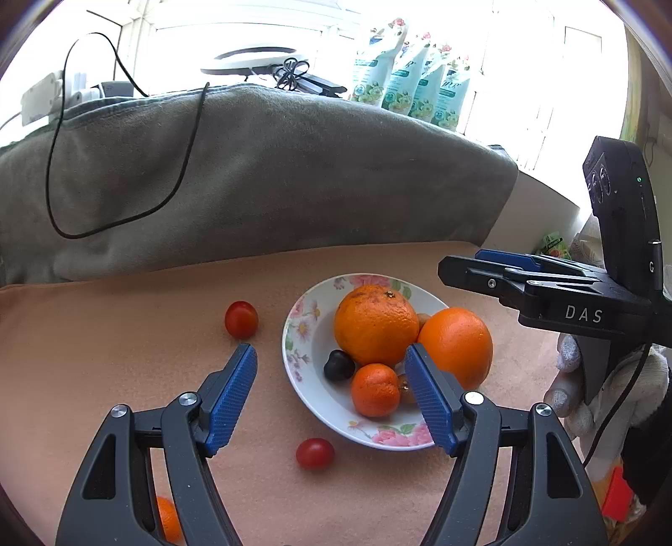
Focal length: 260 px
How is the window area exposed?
Very bright, overexposed
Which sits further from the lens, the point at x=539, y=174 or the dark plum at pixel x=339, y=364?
point at x=539, y=174
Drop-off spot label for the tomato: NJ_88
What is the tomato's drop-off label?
NJ_88
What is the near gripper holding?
Nothing
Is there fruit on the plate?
Yes, there is
